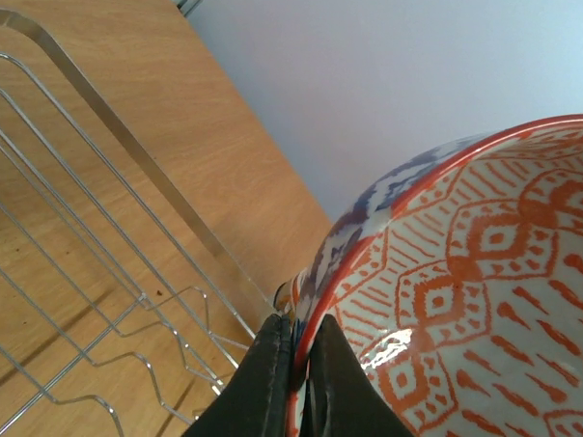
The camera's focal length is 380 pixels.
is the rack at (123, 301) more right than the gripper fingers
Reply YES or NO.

NO

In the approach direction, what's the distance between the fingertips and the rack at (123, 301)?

Close to 187 mm.

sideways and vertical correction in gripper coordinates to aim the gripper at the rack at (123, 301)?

Go 157 mm to the left and 151 mm down.

